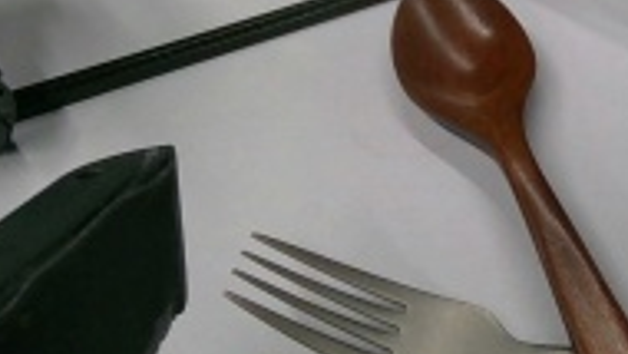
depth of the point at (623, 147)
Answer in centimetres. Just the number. 18.4
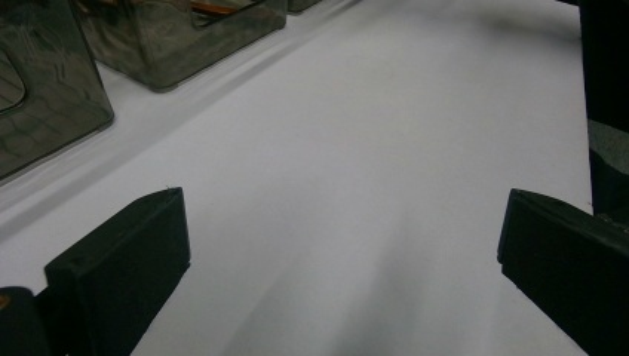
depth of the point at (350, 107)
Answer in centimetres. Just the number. 22.8
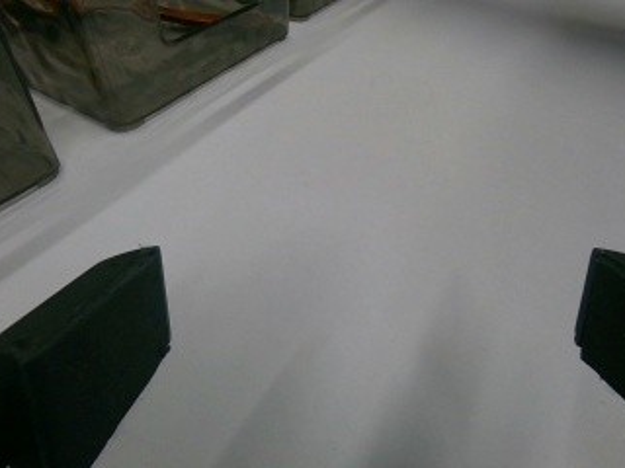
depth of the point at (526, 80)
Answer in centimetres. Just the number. 28.2
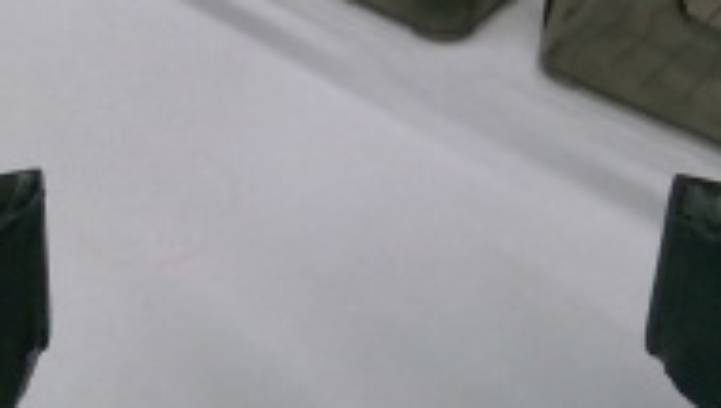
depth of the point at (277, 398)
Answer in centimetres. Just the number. 16.1
